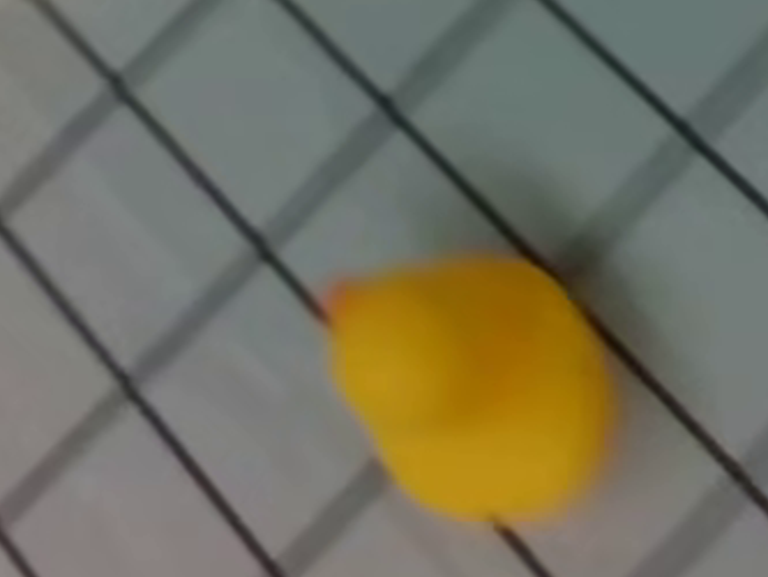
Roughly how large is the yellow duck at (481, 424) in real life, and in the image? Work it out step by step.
True span ≈ 4.9 cm
Edges: (448, 259), (500, 519)
Apparent span = sqrt((500 - 448)^2 + (519 - 259)^2) = 265 px
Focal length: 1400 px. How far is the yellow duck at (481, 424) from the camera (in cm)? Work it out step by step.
Distance = focal length * true span / apparent span = 1400 * 4.9 / 265 = 25.9 cm
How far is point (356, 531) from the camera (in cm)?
28.0
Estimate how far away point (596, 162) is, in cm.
28.7
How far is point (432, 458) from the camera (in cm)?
25.4
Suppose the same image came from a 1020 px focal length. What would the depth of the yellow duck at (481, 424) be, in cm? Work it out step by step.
Distance = focal length * true span / apparent span = 1020 * 4.9 / 265 = 18.9 cm
